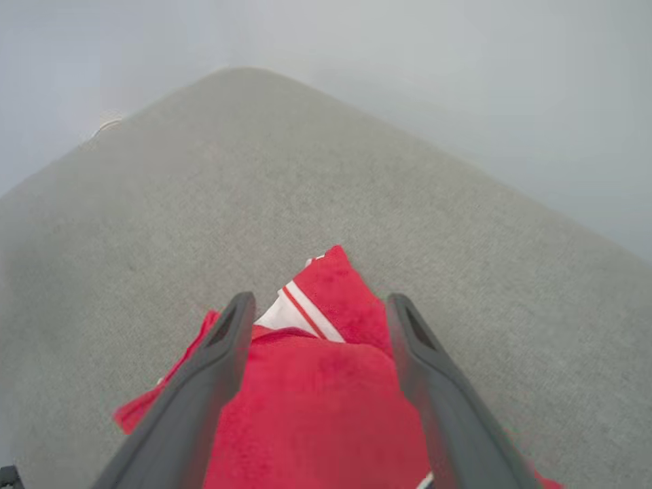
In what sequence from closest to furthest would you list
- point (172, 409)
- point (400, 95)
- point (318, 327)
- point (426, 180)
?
point (172, 409) < point (318, 327) < point (426, 180) < point (400, 95)

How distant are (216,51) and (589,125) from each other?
2.949 ft

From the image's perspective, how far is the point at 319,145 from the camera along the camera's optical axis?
15.96 inches

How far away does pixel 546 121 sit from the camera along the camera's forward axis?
437 mm

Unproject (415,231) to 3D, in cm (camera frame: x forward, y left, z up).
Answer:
(31.3, -8.3, 1.2)

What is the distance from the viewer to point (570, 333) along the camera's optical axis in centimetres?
25.1

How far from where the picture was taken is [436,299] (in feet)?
0.88

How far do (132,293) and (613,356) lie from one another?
0.39 metres

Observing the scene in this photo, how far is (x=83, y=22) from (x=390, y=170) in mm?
732

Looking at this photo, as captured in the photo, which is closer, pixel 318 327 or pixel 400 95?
pixel 318 327

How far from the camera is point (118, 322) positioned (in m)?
0.29

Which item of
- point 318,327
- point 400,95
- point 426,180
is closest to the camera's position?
point 318,327

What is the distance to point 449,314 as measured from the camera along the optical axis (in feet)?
0.86

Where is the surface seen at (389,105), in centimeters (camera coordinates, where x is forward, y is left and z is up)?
(60.6, -11.6, 25.3)

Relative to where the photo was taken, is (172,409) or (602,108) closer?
(172,409)

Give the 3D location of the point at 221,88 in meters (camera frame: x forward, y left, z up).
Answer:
(0.510, 0.163, 0.243)

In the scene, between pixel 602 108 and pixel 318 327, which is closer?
pixel 318 327

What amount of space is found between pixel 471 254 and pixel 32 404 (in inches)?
15.50

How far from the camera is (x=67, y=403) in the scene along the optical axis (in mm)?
257

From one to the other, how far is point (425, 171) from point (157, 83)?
2.567 ft

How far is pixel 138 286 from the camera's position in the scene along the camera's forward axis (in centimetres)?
30.3

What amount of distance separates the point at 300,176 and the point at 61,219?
0.905ft

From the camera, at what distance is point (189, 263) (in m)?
0.31
